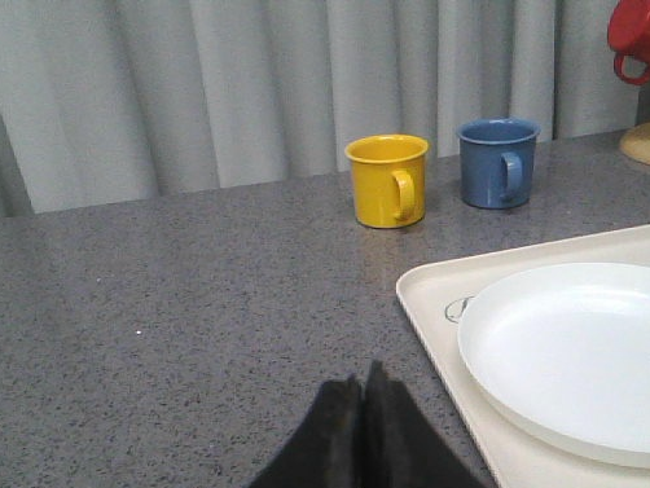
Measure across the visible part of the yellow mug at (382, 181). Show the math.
Actual size ≈ 6.7 cm
Edges: (352, 181), (424, 181)
Size in the image = 424 − 352 = 72 px
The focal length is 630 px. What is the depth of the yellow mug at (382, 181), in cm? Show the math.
Depth = focal length × actual size / size in the image = 630 × 6.7 / 72 = 58.6 cm
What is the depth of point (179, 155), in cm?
71.1
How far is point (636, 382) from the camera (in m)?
0.373
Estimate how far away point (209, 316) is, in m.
0.479
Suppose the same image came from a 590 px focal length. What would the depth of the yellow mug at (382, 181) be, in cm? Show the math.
Depth = focal length × actual size / size in the image = 590 × 6.7 / 72 = 54.9 cm
